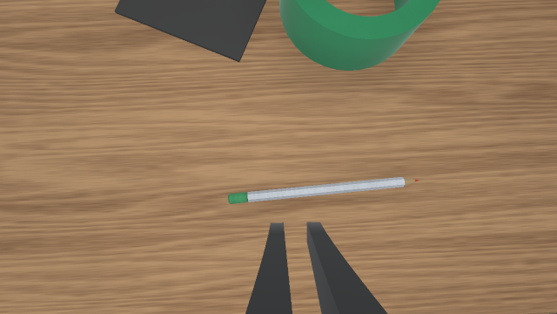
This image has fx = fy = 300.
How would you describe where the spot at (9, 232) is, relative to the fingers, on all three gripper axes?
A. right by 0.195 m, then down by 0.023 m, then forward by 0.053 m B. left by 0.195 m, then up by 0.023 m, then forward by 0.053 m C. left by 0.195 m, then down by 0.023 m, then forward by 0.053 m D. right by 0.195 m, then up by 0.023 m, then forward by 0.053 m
C
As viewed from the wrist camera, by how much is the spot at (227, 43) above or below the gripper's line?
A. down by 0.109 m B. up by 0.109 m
B
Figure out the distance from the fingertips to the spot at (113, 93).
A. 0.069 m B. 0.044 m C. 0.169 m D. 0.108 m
C
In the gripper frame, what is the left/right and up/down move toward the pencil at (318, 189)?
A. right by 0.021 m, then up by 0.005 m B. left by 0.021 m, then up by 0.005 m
A
